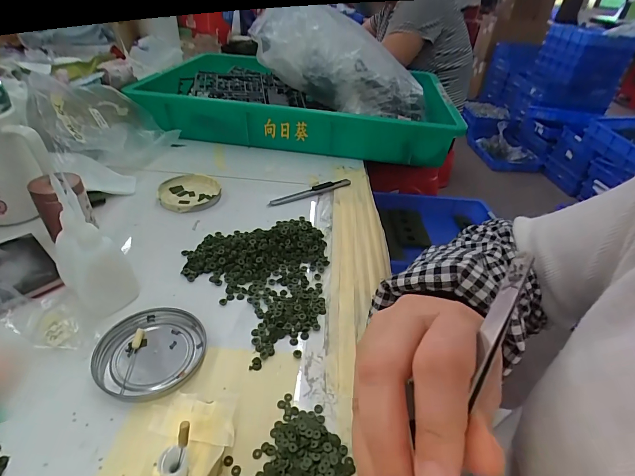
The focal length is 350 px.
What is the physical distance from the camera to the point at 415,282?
22.7 cm

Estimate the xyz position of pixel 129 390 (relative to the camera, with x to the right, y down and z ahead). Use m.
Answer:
(-0.136, 0.110, 0.253)

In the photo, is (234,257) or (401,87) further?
(401,87)

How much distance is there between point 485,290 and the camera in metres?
0.207

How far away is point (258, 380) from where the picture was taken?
0.267 m

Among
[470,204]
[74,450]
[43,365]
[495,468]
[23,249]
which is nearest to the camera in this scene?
[495,468]

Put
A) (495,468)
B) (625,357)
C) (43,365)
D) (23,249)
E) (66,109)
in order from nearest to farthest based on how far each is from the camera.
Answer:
1. (495,468)
2. (625,357)
3. (43,365)
4. (23,249)
5. (66,109)

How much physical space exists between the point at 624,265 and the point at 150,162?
560 mm

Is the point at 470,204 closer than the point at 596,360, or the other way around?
the point at 596,360

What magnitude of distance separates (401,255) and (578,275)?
2.678ft

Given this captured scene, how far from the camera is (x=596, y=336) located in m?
0.216

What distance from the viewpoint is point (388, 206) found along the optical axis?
1155 mm

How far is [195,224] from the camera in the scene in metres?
0.418

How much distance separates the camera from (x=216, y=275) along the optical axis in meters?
0.348

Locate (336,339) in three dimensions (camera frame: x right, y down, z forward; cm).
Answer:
(1.6, 8.8, 30.2)

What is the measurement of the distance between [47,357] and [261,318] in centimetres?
16.1

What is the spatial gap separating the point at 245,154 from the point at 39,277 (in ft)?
1.146

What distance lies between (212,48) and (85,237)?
112.7 centimetres

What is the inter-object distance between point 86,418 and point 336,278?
228 mm

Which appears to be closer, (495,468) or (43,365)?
(495,468)

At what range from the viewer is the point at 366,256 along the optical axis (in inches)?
15.01

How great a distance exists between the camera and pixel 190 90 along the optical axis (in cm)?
67.7

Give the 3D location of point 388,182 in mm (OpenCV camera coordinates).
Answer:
(266, -206, 1309)
